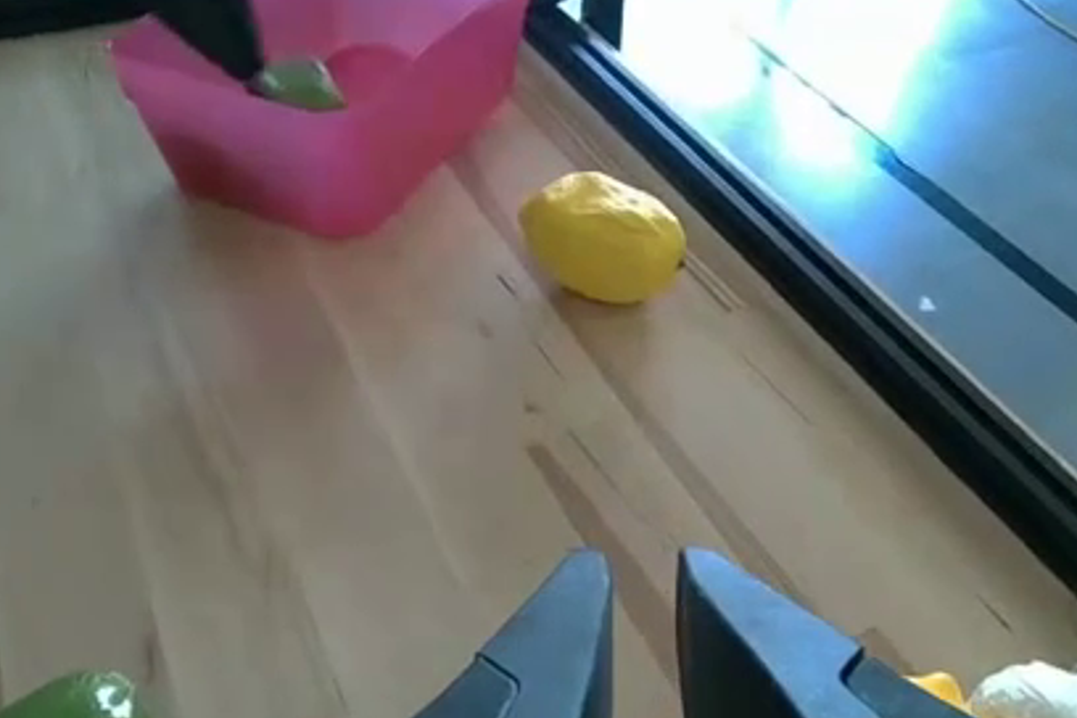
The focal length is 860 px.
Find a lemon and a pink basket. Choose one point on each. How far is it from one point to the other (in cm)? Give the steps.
Lemon: pixel (603, 236), depth ≈ 34.0 cm
Pink basket: pixel (410, 25), depth ≈ 49.2 cm
Difference across the image ≈ 19.0 cm
Depth difference = 49.2 - 34.0 = 15.2 cm
Distance = sqrt(difference across the image^2 + depth difference^2) = sqrt(19.0^2 + 15.2^2) = 24.3 cm
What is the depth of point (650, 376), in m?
0.345
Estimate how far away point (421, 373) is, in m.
0.339
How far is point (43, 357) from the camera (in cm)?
33.2
